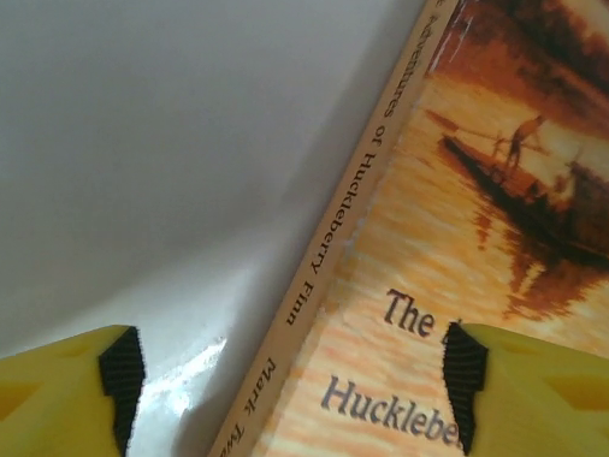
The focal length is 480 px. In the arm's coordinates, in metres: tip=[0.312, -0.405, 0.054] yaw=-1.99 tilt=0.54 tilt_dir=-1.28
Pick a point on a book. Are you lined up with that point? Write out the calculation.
Book: pixel (500, 200)
Going straight down, the gripper lands at: (244, 298)
Gap right in the picture ~ 0.063 m
Gap up in the picture ~ 0.024 m
Picture right, in the arm's axes = (cos(yaw), sin(yaw)) = (cos(-1.99), sin(-1.99)) = (-0.407, -0.913)
Picture up, in the arm's axes = (-sin(yaw), cos(yaw)) = (0.913, -0.407)
Move = gap right * picture right + gap up * picture up = 0.063 * (-0.407, -0.913) + 0.024 * (0.913, -0.407) = (-0.004, -0.067) m
Target = tip + move = (0.312, -0.405) + (-0.004, -0.067) = (0.308, -0.472) m
Distance to move = sqrt((-0.004)**2 + (-0.067)**2) = 0.067 m
Lined up (within 0.02 m)? 0.067 >= 0.02, so no
